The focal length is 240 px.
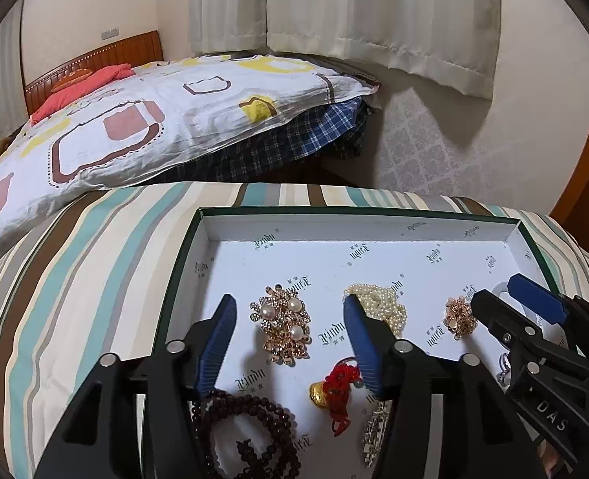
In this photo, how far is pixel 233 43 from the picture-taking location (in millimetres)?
802

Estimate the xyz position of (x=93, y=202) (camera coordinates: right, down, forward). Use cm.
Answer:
(-28.2, -5.2, 25.0)

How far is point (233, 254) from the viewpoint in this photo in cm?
18.6

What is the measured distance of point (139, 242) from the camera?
19.4cm

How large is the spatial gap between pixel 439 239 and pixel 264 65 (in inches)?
28.89

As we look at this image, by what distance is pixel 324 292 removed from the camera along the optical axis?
0.168m

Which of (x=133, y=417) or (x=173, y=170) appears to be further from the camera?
(x=173, y=170)

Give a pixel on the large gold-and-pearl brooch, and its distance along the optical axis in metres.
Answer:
(285,326), 0.147 metres

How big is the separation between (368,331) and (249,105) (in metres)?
0.517

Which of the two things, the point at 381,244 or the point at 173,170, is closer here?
the point at 381,244

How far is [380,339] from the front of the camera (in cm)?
8.1

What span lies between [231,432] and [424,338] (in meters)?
0.139

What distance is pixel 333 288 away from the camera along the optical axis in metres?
0.170

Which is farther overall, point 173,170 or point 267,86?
point 267,86

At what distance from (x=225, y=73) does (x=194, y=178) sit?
1.210 ft

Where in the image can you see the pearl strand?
(385, 307)

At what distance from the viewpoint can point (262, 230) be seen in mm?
188

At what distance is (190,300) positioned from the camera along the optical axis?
0.147m

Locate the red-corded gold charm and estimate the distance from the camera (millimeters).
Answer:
(336, 391), 110 millimeters

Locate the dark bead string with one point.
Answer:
(251, 438)

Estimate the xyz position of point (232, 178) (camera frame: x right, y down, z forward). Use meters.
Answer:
(-0.152, -0.149, 0.565)
